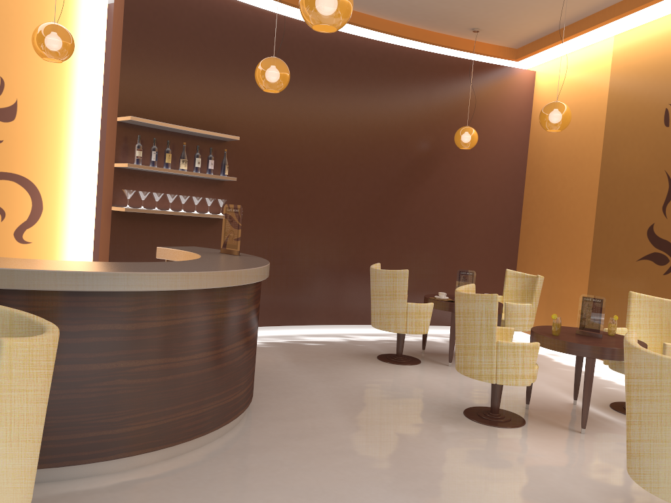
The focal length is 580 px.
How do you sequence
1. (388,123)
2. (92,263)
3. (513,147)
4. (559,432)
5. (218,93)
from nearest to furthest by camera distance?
(92,263), (559,432), (218,93), (388,123), (513,147)

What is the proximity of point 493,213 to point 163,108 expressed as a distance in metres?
4.71

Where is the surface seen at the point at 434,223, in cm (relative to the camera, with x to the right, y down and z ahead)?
(136, -38, 799)

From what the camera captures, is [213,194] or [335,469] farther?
[213,194]

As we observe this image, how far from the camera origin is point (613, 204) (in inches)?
262

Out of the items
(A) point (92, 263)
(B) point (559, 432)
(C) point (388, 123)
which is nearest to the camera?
(A) point (92, 263)

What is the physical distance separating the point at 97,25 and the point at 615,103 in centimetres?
584

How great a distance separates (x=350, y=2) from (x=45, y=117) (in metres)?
4.02

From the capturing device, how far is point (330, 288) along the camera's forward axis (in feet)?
24.5

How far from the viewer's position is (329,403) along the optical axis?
4.61 m

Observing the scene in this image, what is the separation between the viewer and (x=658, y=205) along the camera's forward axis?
6.03 meters

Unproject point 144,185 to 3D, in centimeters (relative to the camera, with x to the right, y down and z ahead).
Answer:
(-195, -67, 593)

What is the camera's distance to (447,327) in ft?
27.2

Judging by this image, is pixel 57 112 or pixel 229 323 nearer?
pixel 229 323

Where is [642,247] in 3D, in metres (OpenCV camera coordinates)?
(3.28, -0.04, 6.20)

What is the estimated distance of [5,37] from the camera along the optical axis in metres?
5.43

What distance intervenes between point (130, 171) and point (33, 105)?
3.69 ft

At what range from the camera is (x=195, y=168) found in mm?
6155

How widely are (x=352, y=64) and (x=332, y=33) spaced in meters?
0.44

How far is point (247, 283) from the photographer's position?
3.71m

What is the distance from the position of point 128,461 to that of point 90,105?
14.2ft

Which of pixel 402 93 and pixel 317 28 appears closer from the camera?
pixel 317 28

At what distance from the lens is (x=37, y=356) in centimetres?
187
